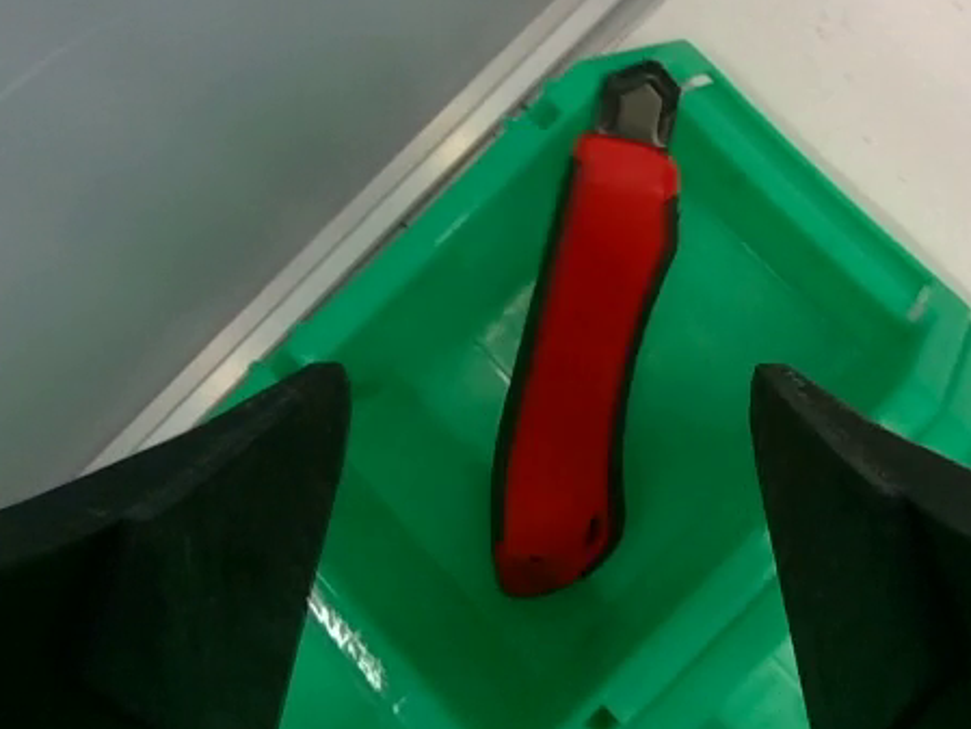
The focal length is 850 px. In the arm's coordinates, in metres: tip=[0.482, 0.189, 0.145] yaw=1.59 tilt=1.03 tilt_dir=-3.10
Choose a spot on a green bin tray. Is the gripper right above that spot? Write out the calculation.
Green bin tray: at (812, 299)
Spot straight below the gripper: (570, 391)
Gap right in the image ≈ 0.074 m
Gap up in the image ≈ 0.030 m
Image right, in the arm's axes = (cos(yaw), sin(yaw)) = (cos(1.59), sin(1.59)) = (-0.019, 1.000)
Image up, in the arm's axes = (-sin(yaw), cos(yaw)) = (-1.000, -0.019)
Move = gap right × image right + gap up × image up = 0.074 × (-0.019, 1.000) + 0.030 × (-1.000, -0.019) = (-0.031, 0.073) m
Goal = tip + move = (0.482, 0.189) + (-0.031, 0.073) = (0.451, 0.262) m
Distance to move = √((-0.031)² + 0.073²) = 0.079 m
Lined up (within 0.02 m)? 0.079 ≥ 0.02, so no
